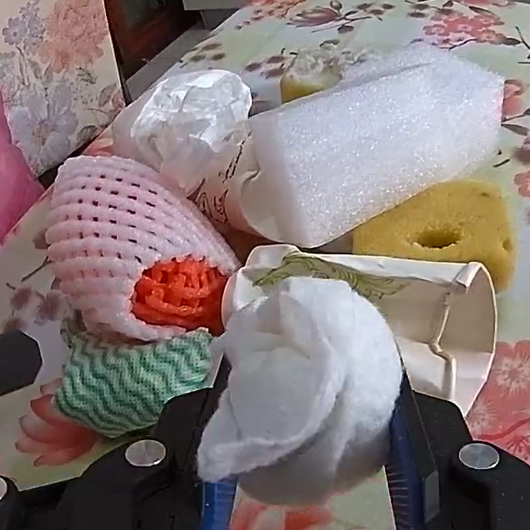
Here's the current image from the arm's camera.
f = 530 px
Of the white tissue at column 308, row 401 and the yellow sponge at column 454, row 221, the one nearer the lens is the white tissue.
A string stretched from the white tissue at column 308, row 401 to the yellow sponge at column 454, row 221 would measure 13.9 centimeters.
Measured across, the white tissue at column 308, row 401 comes to 3.2 centimeters.
